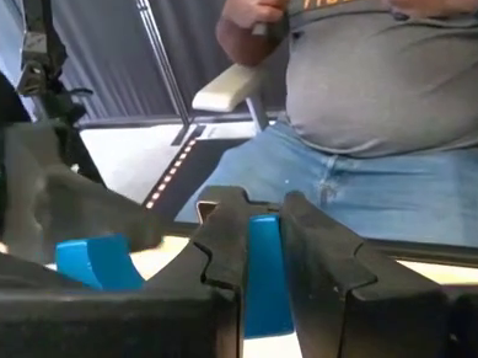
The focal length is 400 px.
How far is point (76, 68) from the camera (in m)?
2.484
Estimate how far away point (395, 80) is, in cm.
61.2
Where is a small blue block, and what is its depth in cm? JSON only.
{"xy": [267, 309], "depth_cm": 9.7}
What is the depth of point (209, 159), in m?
2.008
